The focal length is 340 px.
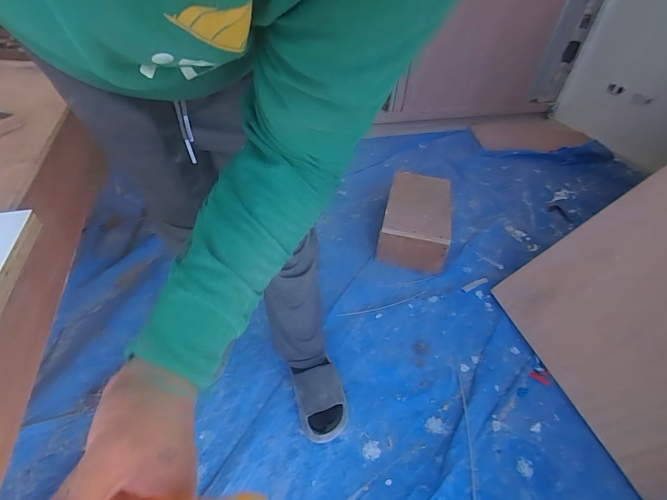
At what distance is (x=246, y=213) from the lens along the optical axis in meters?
0.29

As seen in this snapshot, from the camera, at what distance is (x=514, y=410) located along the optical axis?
0.96 m

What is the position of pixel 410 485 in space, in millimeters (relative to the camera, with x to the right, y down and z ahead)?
(167, 514, 751)

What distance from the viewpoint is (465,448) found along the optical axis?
814 millimetres

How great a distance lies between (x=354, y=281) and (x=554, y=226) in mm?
889

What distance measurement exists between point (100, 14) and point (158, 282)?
1.04 meters

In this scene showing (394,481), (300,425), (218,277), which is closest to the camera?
(218,277)

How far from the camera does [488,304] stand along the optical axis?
3.775 feet

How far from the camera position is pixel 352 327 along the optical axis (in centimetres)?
105.2

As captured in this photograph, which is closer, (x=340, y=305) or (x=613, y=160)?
(x=340, y=305)

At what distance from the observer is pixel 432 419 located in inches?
34.05

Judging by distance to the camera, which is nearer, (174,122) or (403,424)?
(174,122)

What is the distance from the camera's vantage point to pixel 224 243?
279 millimetres

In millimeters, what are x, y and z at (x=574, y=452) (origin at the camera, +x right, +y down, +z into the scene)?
(590, 494, 842)

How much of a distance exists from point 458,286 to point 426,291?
0.13m

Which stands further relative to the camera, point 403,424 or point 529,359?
point 529,359

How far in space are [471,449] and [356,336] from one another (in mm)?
397

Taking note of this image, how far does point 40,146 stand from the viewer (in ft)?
1.59

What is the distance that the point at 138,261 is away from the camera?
3.896ft

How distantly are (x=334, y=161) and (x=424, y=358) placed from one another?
83.4 cm

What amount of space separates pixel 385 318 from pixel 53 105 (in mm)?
926

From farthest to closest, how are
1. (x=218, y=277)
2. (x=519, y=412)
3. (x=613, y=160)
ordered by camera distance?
(x=613, y=160) → (x=519, y=412) → (x=218, y=277)

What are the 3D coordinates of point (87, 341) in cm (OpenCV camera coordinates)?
(-67.0, 25.0, 93.9)
